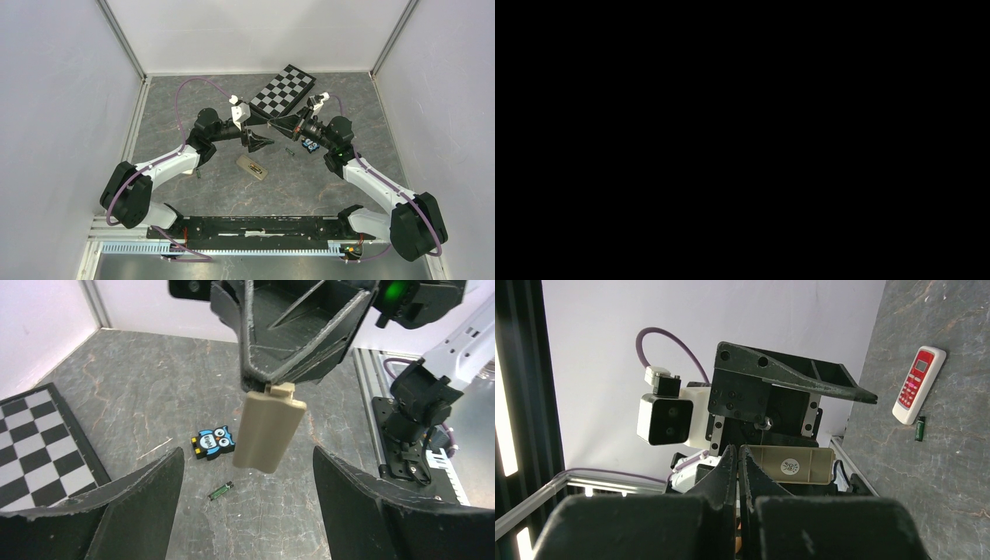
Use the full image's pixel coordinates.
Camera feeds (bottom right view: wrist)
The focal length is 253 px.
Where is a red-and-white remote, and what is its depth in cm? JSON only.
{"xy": [917, 385], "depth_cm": 42.3}
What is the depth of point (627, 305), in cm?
72.4
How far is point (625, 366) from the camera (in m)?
0.78
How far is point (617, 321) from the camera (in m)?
0.74
